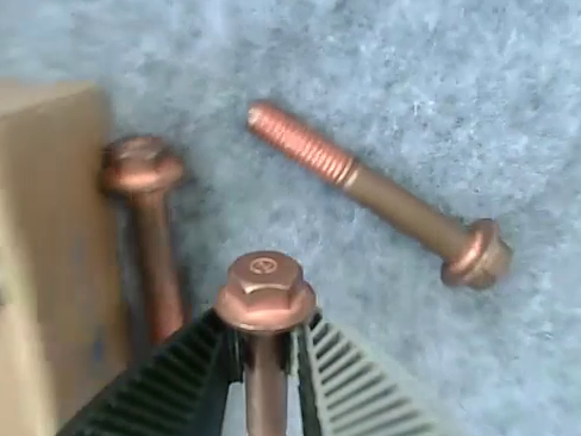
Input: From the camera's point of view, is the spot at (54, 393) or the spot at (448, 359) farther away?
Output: The spot at (448, 359)
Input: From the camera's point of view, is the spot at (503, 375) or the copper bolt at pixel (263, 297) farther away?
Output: The spot at (503, 375)
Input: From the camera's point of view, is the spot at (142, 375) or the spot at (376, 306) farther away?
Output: The spot at (376, 306)
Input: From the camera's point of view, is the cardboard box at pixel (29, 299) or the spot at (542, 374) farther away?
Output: The spot at (542, 374)
